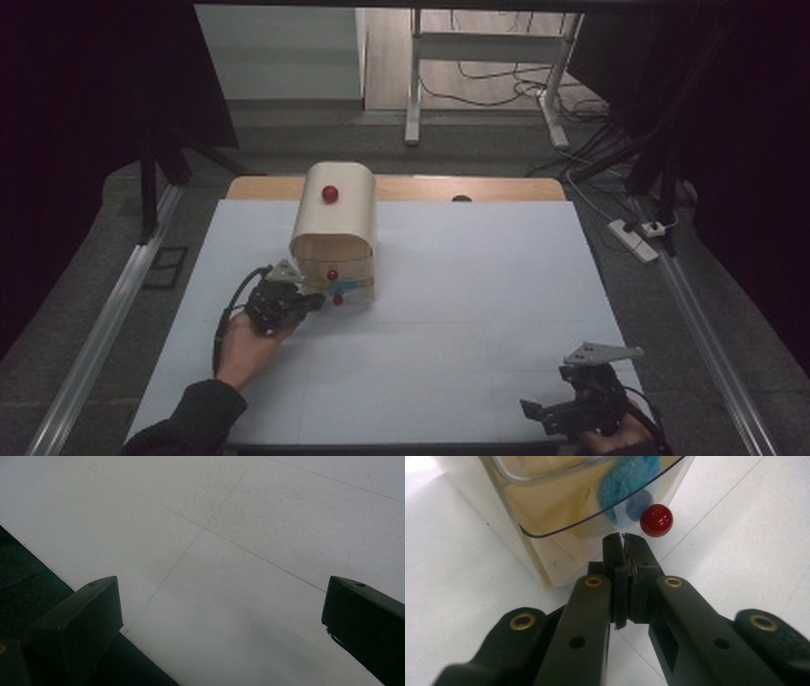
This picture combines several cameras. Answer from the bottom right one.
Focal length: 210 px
(1) What gripper opening do I need for the red knob at (656, 519) in centimeters? Number only.
Solution: 1.8
(2) How far does the red knob at (656, 519) lie from the point of view of this shot in centimeters? Number only.
Solution: 10.6
